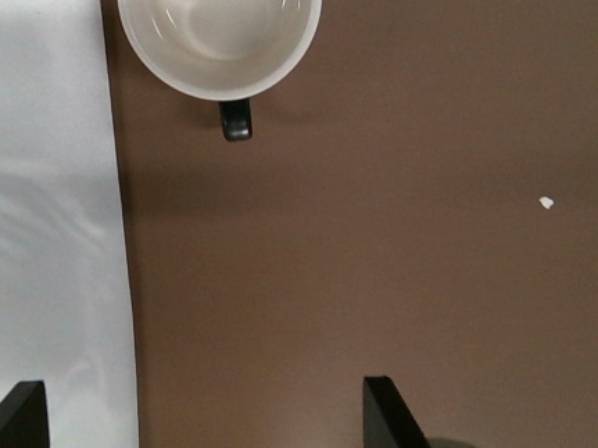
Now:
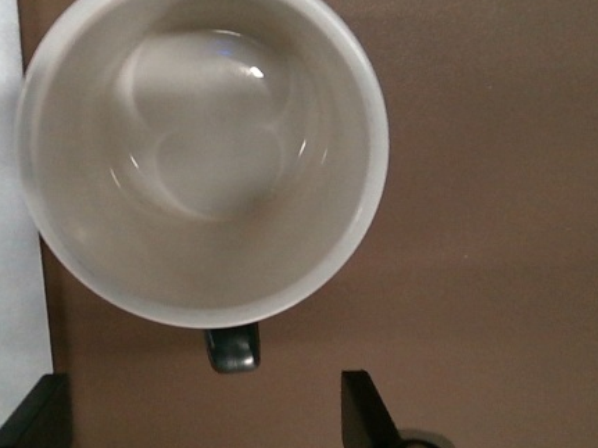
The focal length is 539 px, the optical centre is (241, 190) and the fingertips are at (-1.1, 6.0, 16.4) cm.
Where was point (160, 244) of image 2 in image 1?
[192, 68]
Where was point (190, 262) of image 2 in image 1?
[211, 75]
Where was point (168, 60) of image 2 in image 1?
out of view
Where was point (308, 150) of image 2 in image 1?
[286, 9]
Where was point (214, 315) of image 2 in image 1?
[224, 92]
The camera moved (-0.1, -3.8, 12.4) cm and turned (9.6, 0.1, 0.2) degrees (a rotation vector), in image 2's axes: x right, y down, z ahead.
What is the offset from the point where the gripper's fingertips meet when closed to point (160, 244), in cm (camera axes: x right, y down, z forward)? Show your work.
Same point in image 1: (192, 68)
Lens distortion: small
With the camera's turn undone = (192, 68) rotated by (-9.6, -0.1, -0.2) degrees = (192, 160)
Disparity in y = 160 - 244 = -84 px
Pixels from centre = 160 - 190 = -30 px
Depth = (focal length * move down - pixels from centre * move ahead) / disparity = (539 * (-3.8) - (-30) * 12.4) / (-84) = (-2048.2 - (-372)) / (-84) = -1676.2 / (-84) = 20.0 cm
Right of the camera = (x - centre x) * depth / focal length = (160 - 241) * 20.0 / 539 = -3.0 cm
Down from the camera = (y - centre y) * depth / focal length = (244 - 190) * 20.0 / 539 = 2.0 cm
From the fingertips = (right, down, depth) - fingertips = (-3.0, 2.0, 20.0) - (-1.1, 6.0, 16.4) = (-1.9, -4.0, 3.6) cm
Between the fingers? no
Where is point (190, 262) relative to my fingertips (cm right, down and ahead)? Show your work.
Same point in image 1: (211, 75)
Lens distortion: small
With the camera's turn undone = (211, 75) rotated by (-9.6, -0.1, -0.2) degrees = (210, 167)
Disparity in y = 167 - 262 = -95 px
Pixels from centre = 167 - 190 = -23 px
Depth = (focal length * move down - pixels from centre * move ahead) / disparity = (539 * (-3.8) - (-23) * 12.4) / (-95) = (-2048.2 - (-285.2)) / (-95) = -1763 / (-95) = 18.6 cm
Right of the camera = (x - centre x) * depth / focal length = (190 - 241) * 18.6 / 539 = -1.8 cm
Down from the camera = (y - centre y) * depth / focal length = (262 - 190) * 18.6 / 539 = 2.5 cm
From the fingertips = (right, down, depth) - fingertips = (-1.8, 2.5, 18.6) - (-1.1, 6.0, 16.4) = (-0.7, -3.5, 2.2) cm
Between the fingers? no
